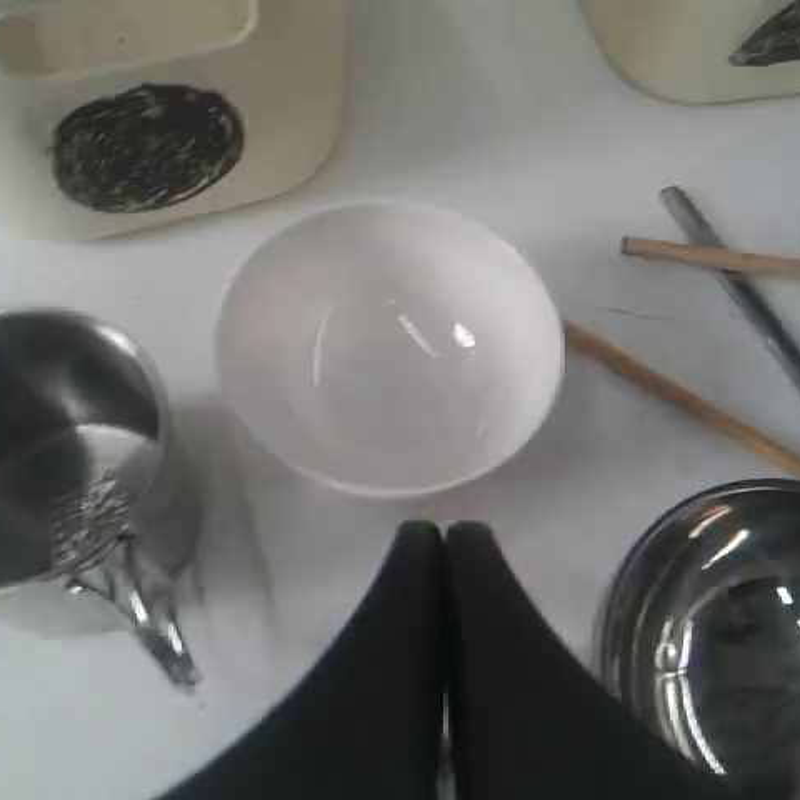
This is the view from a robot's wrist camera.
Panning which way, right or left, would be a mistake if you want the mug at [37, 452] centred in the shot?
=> right
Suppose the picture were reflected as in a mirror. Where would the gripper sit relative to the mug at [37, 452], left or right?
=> left
